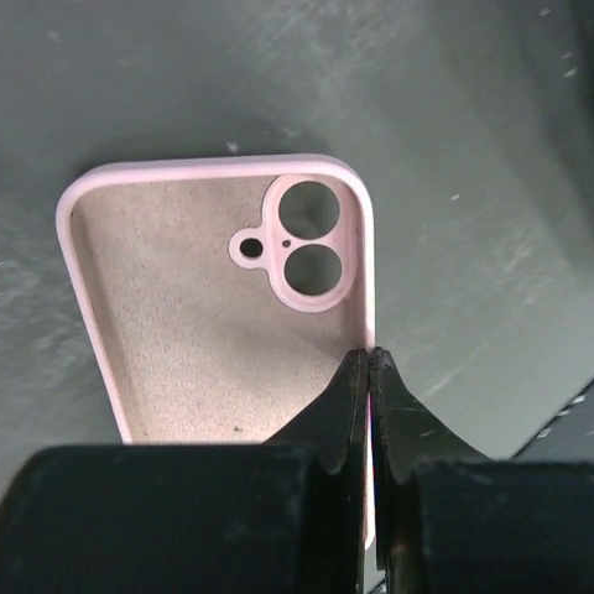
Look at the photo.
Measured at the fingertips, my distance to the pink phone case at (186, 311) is 5.6 cm.
